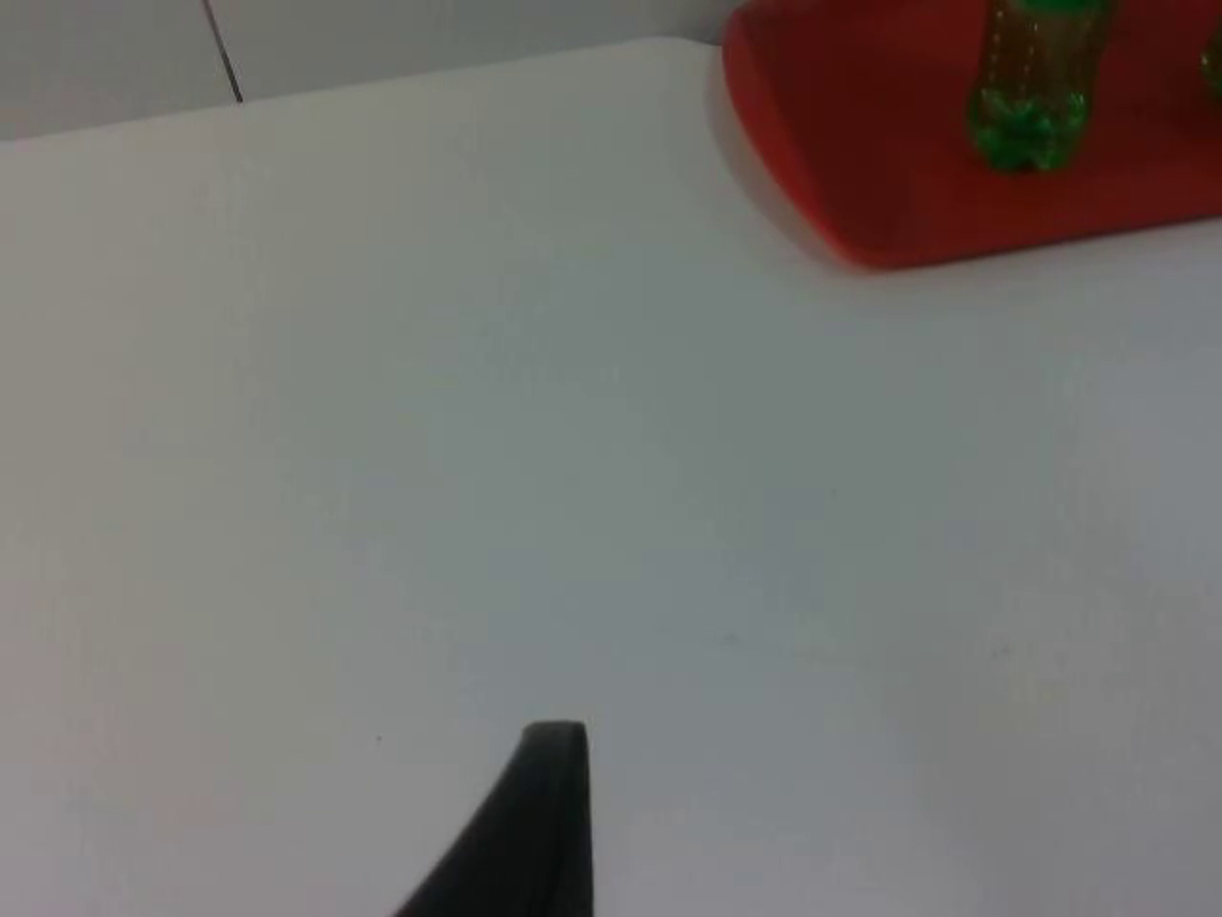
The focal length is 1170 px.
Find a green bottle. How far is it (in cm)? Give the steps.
Pixel: (1028, 104)
Opposite edges: (980, 70), (1091, 91)
Apparent span = √((1091 - 980)² + (91 - 70)²) = 113 px
Real span ≈ 5.8 cm
Distance from the camera = focal length · real span / apparent span = 1170 · 5.8 / 113 = 60.1 cm
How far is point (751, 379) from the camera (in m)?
0.557
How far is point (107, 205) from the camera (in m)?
0.667
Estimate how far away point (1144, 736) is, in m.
0.433
